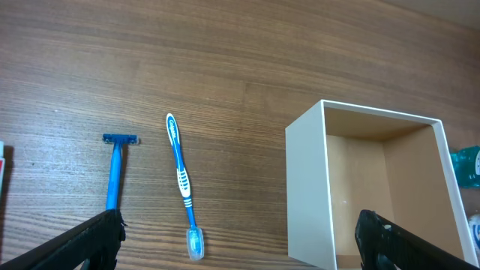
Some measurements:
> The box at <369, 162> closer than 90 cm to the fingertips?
Yep
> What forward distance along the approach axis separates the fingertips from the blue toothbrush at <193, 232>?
13.7 cm in the pointing direction.
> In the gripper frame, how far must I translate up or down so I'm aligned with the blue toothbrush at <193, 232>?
15.7 cm down.
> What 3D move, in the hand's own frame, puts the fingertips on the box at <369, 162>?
Measured from the fingertips in gripper coordinates, the box at <369, 162> lies 21.3 cm to the right, 14.3 cm down and 27.0 cm forward.
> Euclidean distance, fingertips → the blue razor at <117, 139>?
Approximately 26.0 cm.
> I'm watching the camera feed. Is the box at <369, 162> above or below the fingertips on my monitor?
The box at <369, 162> appears above the fingertips in the picture.
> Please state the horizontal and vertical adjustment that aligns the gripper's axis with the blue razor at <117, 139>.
It's 15.3 cm to the left and 6.5 cm down.
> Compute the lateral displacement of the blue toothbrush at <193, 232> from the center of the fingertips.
Looks like 5.4 cm to the left.
